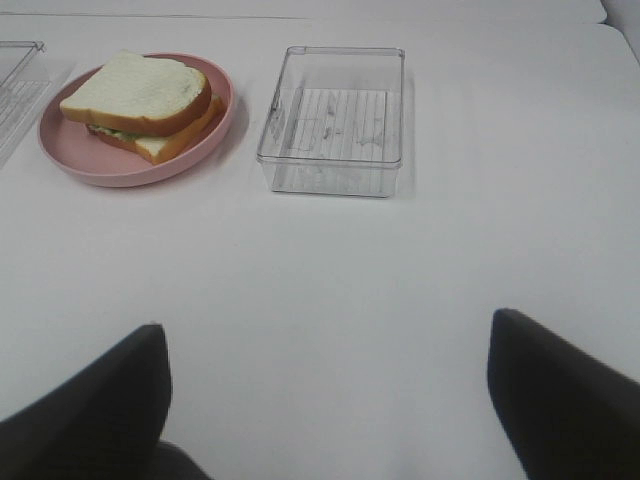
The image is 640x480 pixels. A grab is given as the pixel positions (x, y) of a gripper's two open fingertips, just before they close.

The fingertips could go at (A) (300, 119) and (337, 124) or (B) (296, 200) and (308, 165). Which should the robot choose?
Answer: B

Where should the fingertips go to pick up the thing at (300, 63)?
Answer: [[256, 120], [299, 116]]

